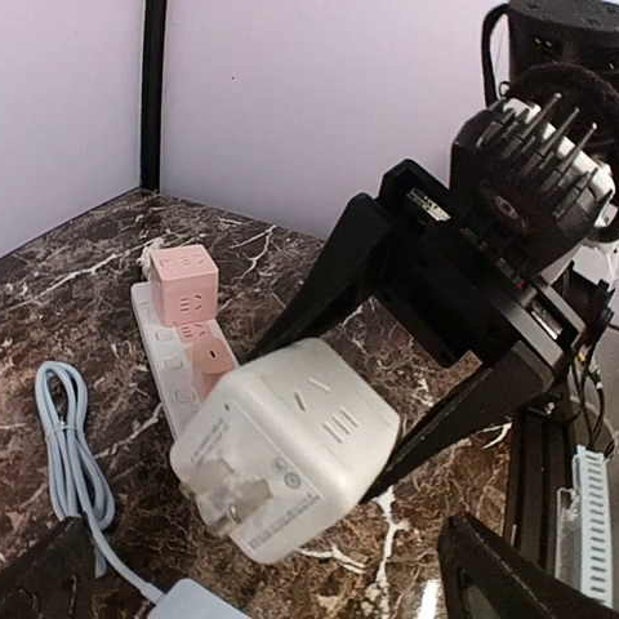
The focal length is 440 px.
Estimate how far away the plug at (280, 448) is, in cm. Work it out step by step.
Real size ≈ 5.5 cm
Edge pixels: (215, 383), (346, 514)
Size in pixels = √((346 − 215)² + (514 − 383)²) = 185 px
Depth = focal length × real size / size in pixels = 440 × 5.5 / 185 = 13.1 cm
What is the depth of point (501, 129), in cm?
7.8
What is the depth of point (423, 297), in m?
0.181
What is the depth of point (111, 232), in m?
0.665
